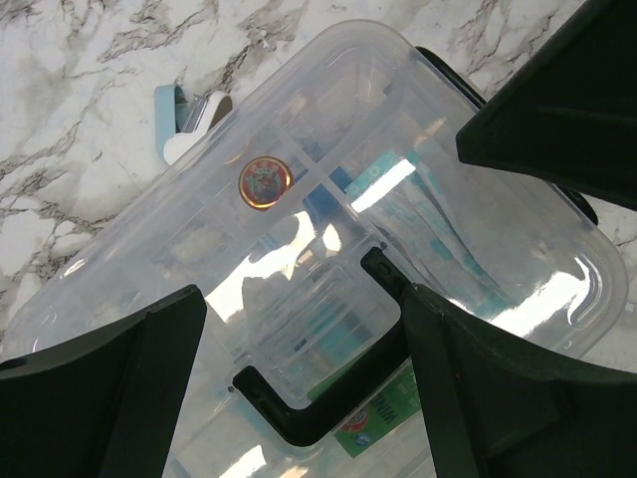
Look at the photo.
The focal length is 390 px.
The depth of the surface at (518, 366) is 7 cm.
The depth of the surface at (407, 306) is 15 cm.
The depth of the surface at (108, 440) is 8 cm.
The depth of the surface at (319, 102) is 16 cm.
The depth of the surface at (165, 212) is 16 cm.
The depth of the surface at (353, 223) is 16 cm.
